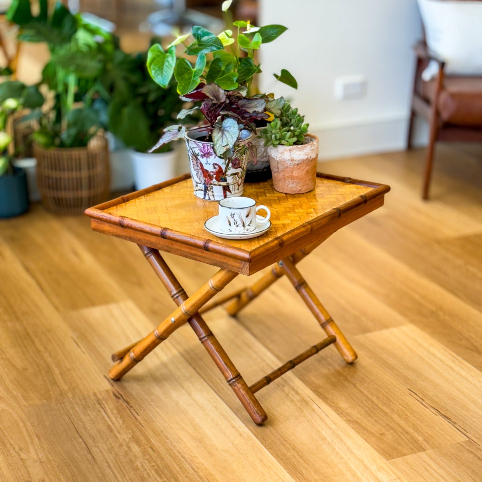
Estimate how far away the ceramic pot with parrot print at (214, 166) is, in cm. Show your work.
Edges: (206, 126), (206, 200)
True span ≈ 18.5 cm
Span in pixels = 200 - 126 = 74 px
Focal length ≈ 650 px
Distance = focal length * true span / span in pixels = 650 * 18.5 / 74 = 162.5 cm
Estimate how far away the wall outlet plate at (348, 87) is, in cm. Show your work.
Edges: (334, 87), (366, 87)
True span ≈ 17.7 cm
Span in pixels = 366 - 334 = 32 px
Distance = focal length * true span / span in pixels = 650 * 17.7 / 32 = 359.5 cm
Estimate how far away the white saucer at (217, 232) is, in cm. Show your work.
Edges: (203, 224), (267, 230)
True span ≈ 14.5 cm
Span in pixels = sqrt((267 - 203)^2 + (230 - 224)^2) = 64 px
Distance = focal length * true span / span in pixels = 650 * 14.5 / 64 = 147.3 cm
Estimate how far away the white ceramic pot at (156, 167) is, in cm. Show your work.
Edges: (130, 154), (177, 154)
True span ≈ 21.7 cm
Span in pixels = 177 - 130 = 47 px
Distance = focal length * true span / span in pixels = 650 * 21.7 / 47 = 300.1 cm
